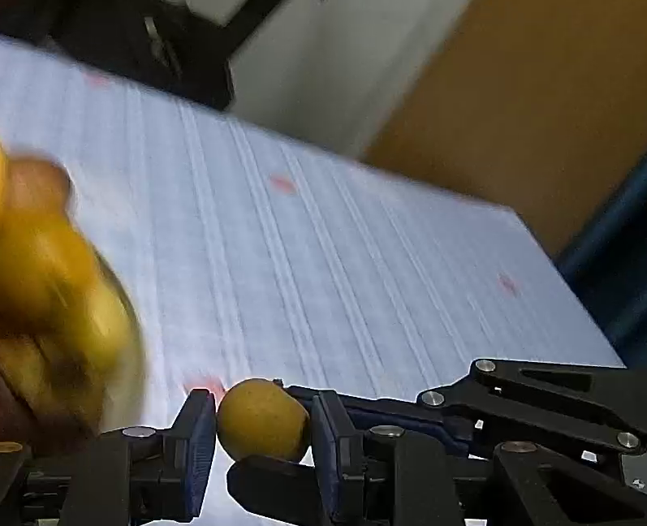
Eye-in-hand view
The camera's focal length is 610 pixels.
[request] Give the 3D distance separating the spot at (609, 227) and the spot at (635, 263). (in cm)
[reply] 6.4 centimeters.
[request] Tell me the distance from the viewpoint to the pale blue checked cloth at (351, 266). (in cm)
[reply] 45.9 centimeters.
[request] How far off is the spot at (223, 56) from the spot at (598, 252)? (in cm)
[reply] 73.5 centimeters.
